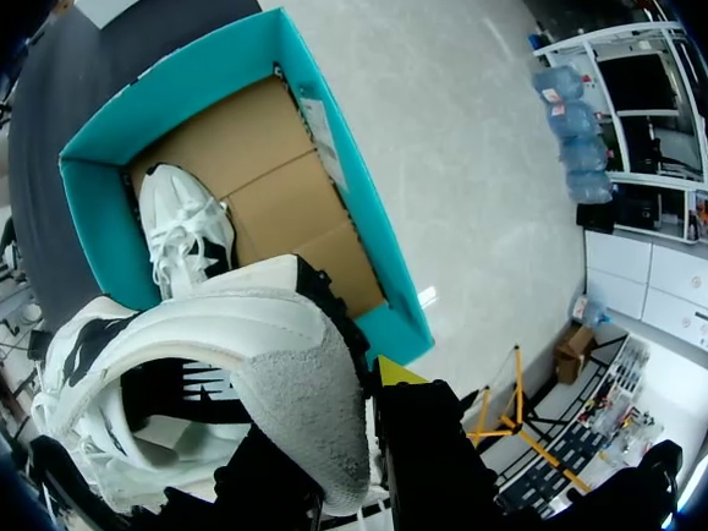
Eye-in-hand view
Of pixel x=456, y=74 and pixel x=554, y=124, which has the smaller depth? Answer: Of pixel x=554, y=124 and pixel x=456, y=74, the one nearer the lens is pixel x=456, y=74.
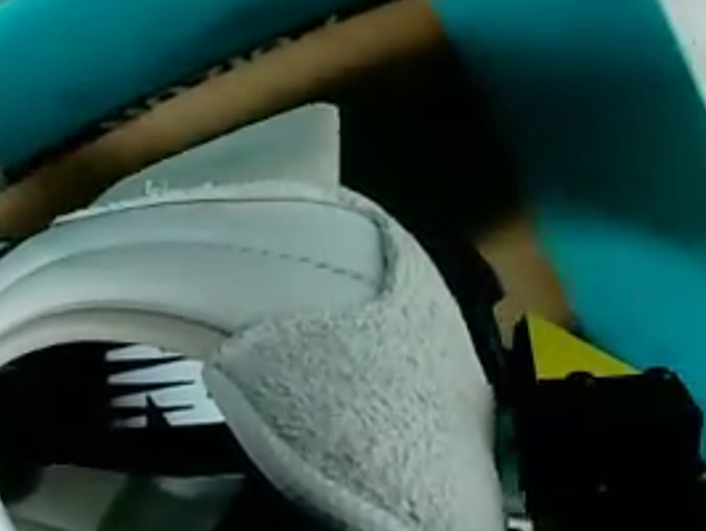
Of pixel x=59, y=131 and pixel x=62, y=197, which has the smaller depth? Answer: Of pixel x=62, y=197 and pixel x=59, y=131, the one nearer the lens is pixel x=59, y=131.
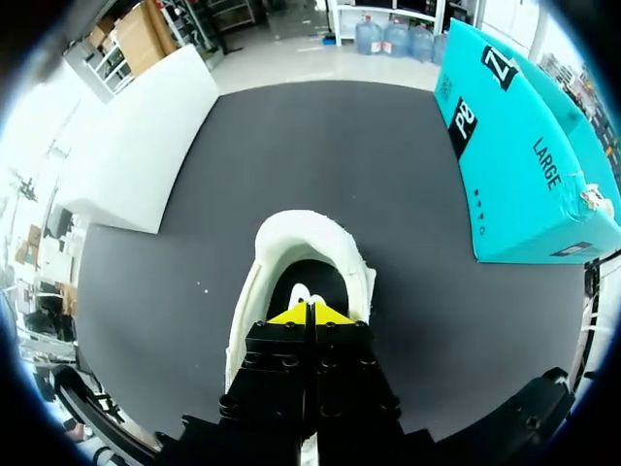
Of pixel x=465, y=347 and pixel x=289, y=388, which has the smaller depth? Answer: Of pixel x=289, y=388 and pixel x=465, y=347, the one nearer the lens is pixel x=289, y=388.
